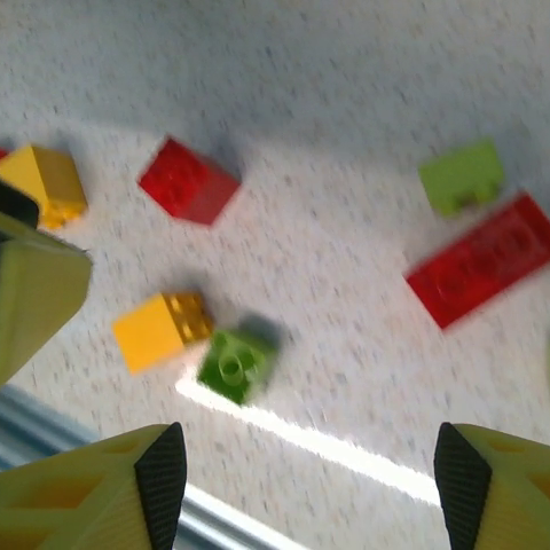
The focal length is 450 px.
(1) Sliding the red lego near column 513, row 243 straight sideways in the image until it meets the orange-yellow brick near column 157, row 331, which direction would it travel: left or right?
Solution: Left.
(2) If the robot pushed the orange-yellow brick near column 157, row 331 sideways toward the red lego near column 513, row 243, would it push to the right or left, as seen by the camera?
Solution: Right.
